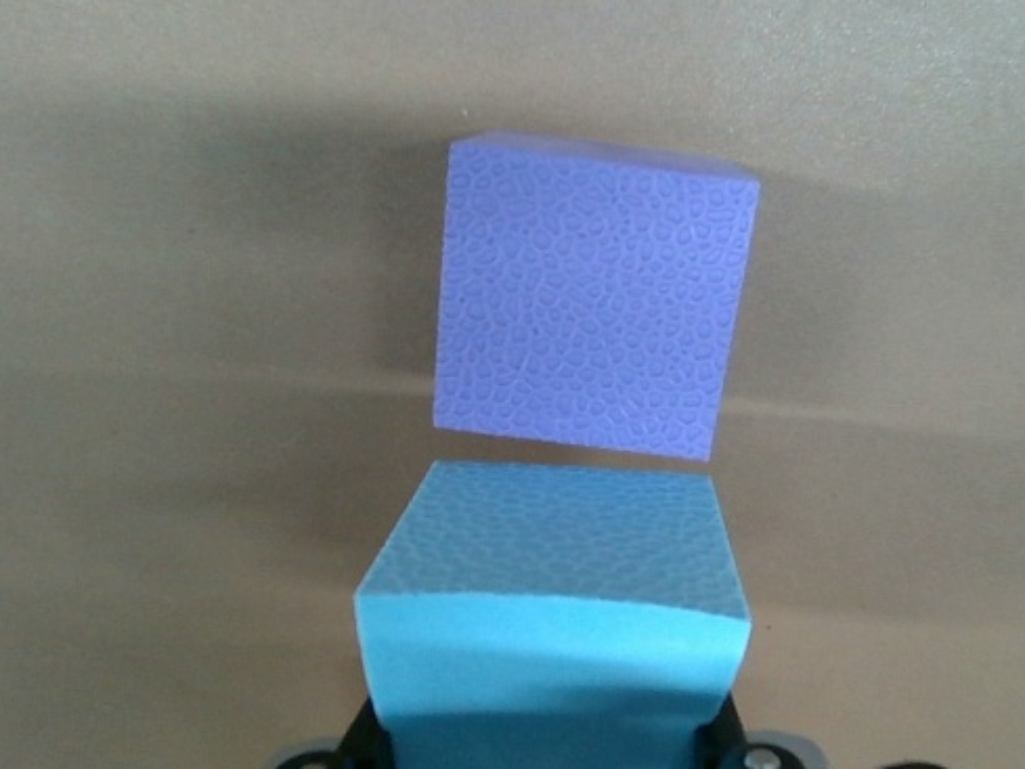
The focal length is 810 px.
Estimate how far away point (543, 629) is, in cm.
12.3
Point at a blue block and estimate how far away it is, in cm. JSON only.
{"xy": [556, 658], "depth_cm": 12.4}
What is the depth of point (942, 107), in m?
0.20
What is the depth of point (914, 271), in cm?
21.9
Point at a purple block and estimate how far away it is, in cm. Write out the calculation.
Location: (590, 292)
Opposite edges: (441, 276), (736, 315)
Span in the image = √((736 - 441)² + (315 - 276)²) = 298 px
Real span ≈ 5.9 cm
Distance = focal length × real span / span in the image = 810 × 5.9 / 298 = 16.0 cm
